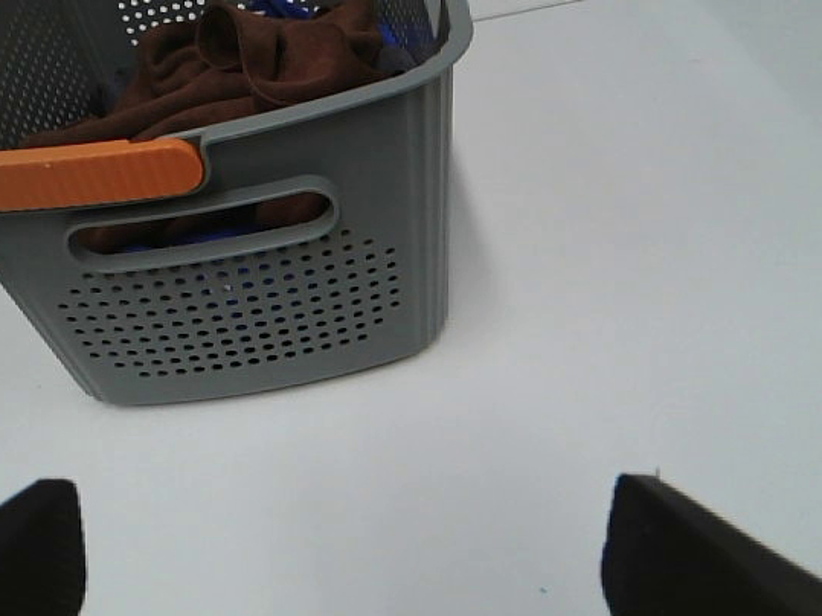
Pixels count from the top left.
Operator: A gripper heading camera-right to come level with the orange handle at 28,160 halts here. Which error is this, stopped short or overshot?
Robot: overshot
Operator: If the robot turns its camera a little to the right, does the grey basket at 255,314 move toward the middle of the view?
Robot: no
Operator: If the camera wanted to lean toward the towel at 264,69, which way would it lean, right or left?
Robot: left
Operator: If someone blew on the towel at 264,69 from the side facing the middle of the photo, which way would it drift in the image, left or right?
Robot: left
